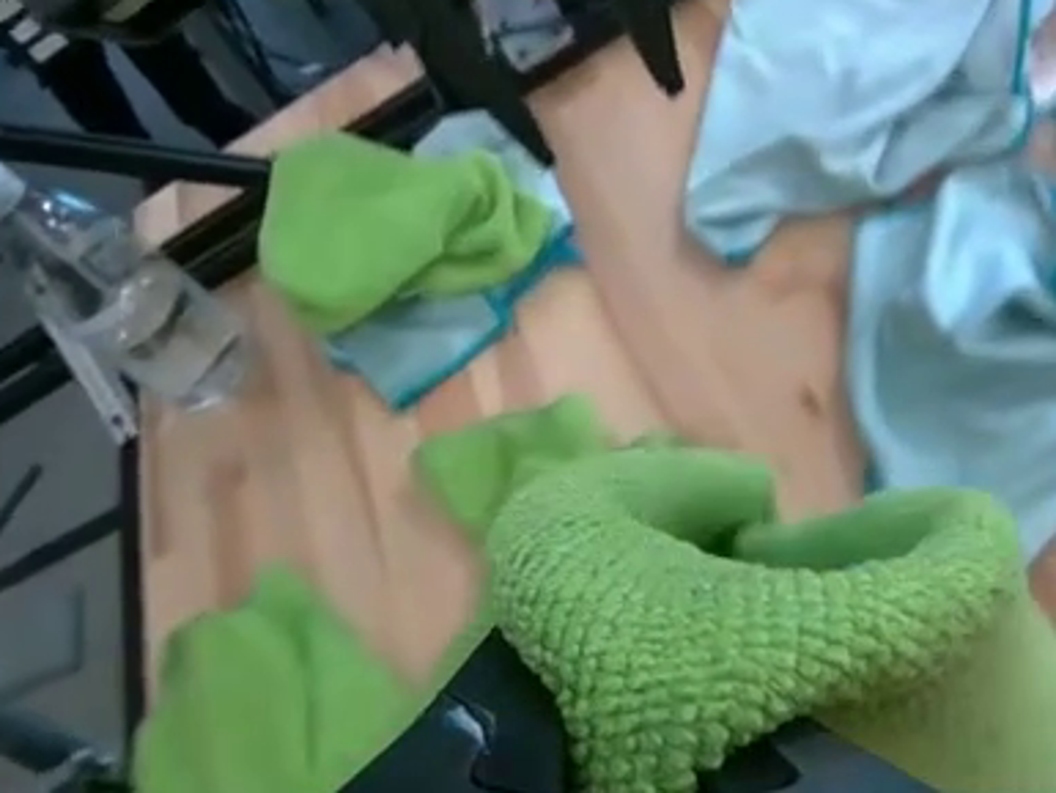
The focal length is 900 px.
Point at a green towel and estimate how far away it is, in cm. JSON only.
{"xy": [393, 223], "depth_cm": 59.7}
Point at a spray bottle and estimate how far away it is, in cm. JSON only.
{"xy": [133, 319], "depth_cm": 61.4}
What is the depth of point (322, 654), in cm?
49.1
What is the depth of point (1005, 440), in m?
0.401
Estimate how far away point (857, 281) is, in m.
0.482
